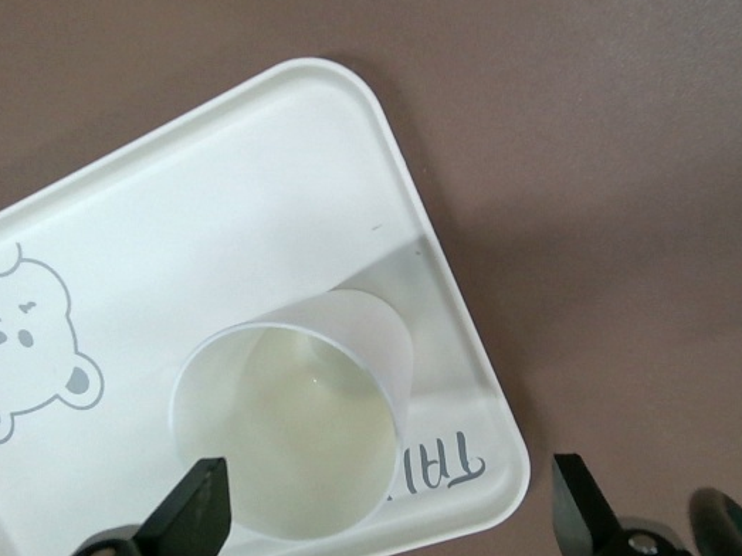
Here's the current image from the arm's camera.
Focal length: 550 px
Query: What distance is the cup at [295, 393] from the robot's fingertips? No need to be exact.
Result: That's about 95 millimetres.
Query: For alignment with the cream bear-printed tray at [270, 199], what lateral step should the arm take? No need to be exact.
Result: My estimate is 57 millimetres left.
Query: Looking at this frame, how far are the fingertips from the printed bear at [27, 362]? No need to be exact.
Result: My estimate: 227 millimetres.
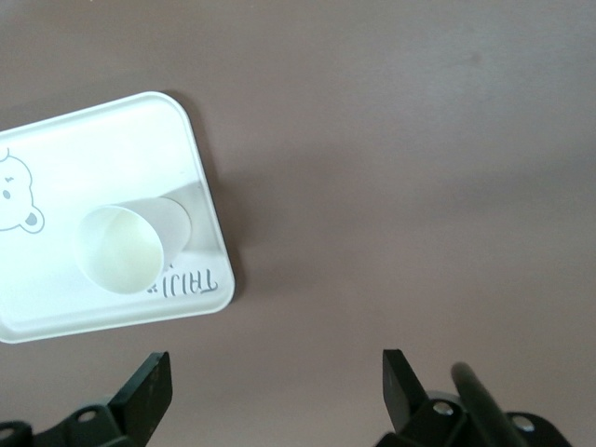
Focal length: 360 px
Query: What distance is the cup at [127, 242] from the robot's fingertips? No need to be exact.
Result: That's about 235 millimetres.
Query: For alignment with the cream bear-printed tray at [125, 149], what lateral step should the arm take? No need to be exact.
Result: My estimate is 155 millimetres left.
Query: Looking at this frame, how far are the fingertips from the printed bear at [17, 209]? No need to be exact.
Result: My estimate: 363 millimetres.
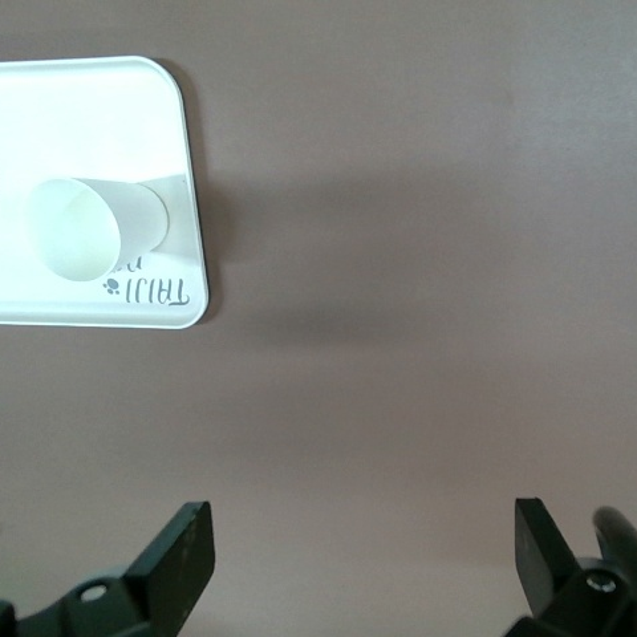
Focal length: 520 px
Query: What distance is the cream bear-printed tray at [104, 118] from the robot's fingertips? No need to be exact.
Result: That's about 404 millimetres.
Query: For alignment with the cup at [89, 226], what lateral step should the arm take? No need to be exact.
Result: My estimate is 239 millimetres left.
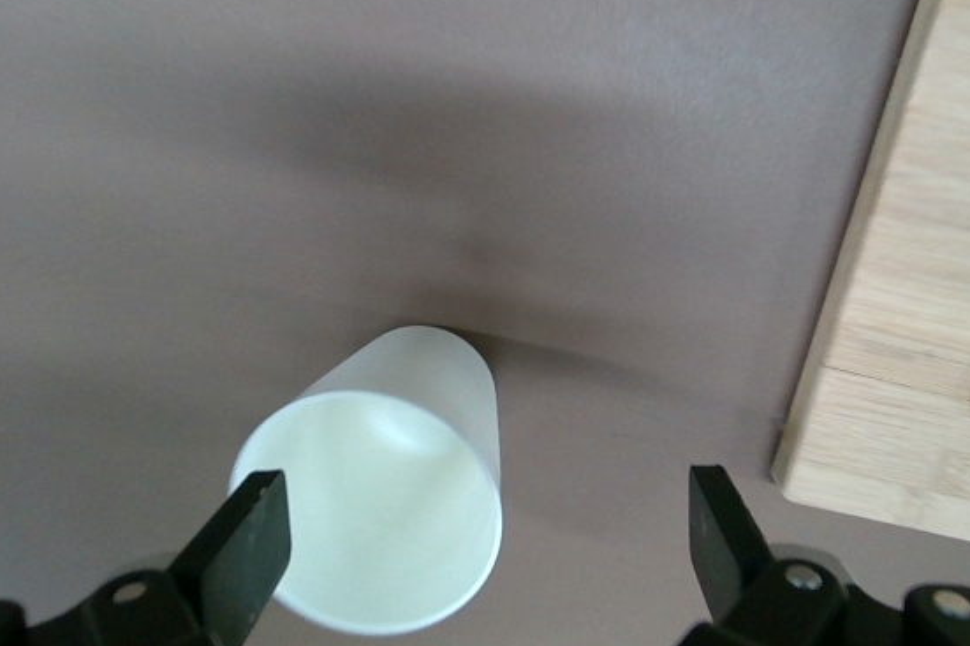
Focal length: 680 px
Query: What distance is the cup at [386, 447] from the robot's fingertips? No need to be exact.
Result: That's about 105 millimetres.
